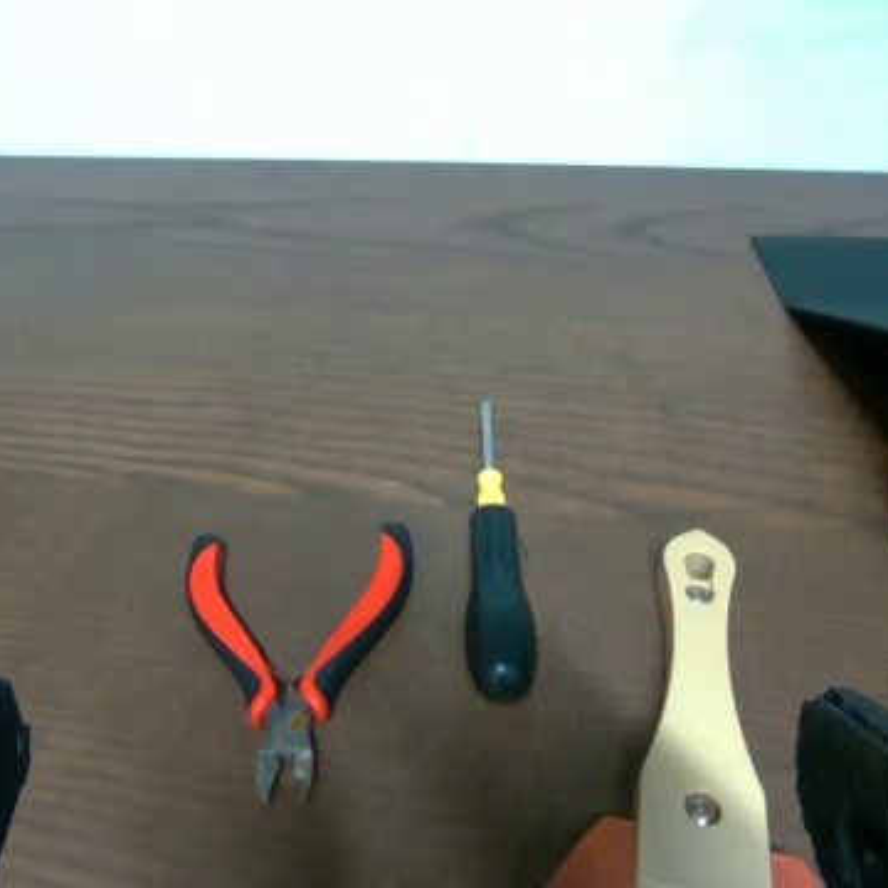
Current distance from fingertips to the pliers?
About 17.3 centimeters.
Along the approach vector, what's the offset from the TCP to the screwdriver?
About 14.1 centimeters.
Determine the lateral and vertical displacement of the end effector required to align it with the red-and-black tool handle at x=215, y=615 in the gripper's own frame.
Left: 6.9 centimeters, down: 10.3 centimeters.
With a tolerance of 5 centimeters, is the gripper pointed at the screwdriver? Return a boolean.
False
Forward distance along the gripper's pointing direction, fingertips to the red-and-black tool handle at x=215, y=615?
About 15.3 centimeters.
